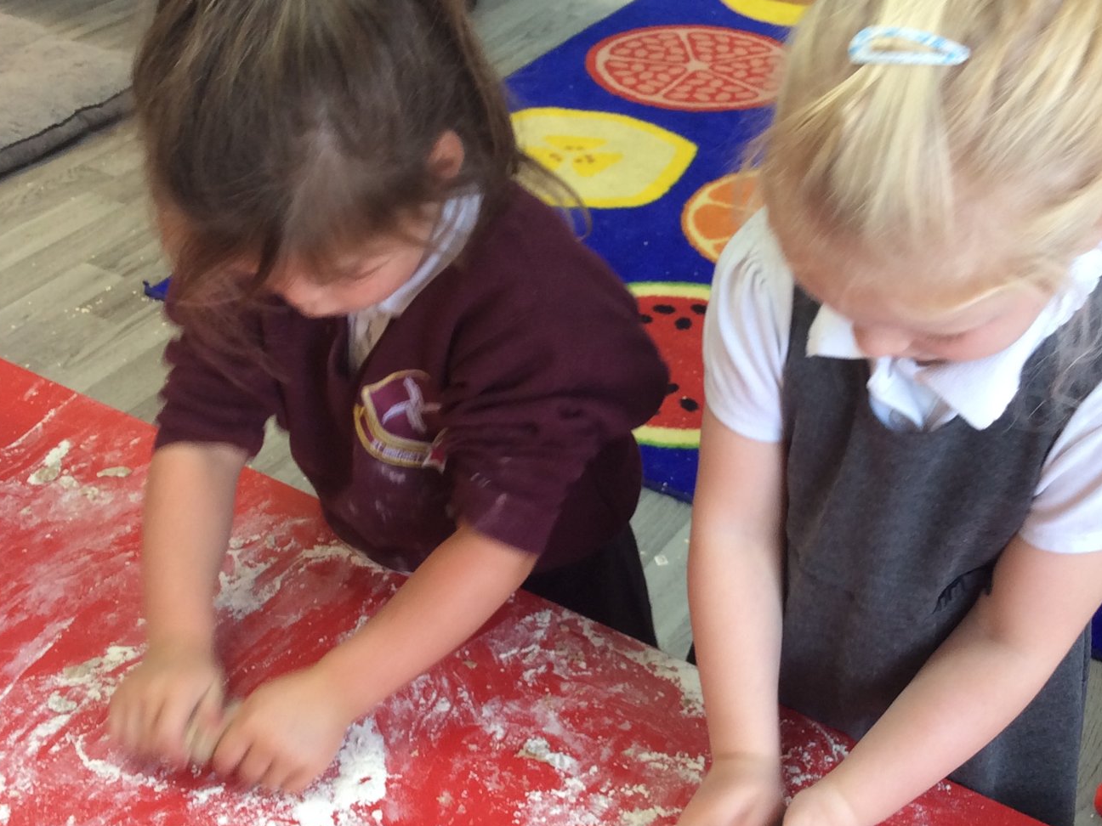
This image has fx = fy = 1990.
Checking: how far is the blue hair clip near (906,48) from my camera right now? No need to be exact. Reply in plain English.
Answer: Measured from the camera, the blue hair clip near (906,48) is 39 in away.
